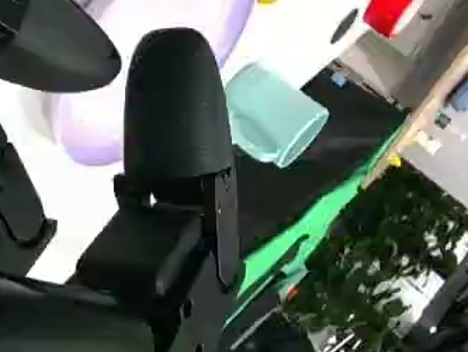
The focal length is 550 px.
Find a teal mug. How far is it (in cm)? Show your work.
Location: (274, 120)
Edge pixels: (244, 150), (289, 85)
Span in pixels = √((289 − 244)² + (150 − 85)²) = 79 px
Actual span ≈ 8.2 cm
Distance from the camera = focal length × actual span ÷ span in pixels = 550 × 8.2 ÷ 79 = 57.1 cm
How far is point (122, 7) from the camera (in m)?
0.344
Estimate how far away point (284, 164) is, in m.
0.622
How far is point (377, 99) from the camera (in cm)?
125.2
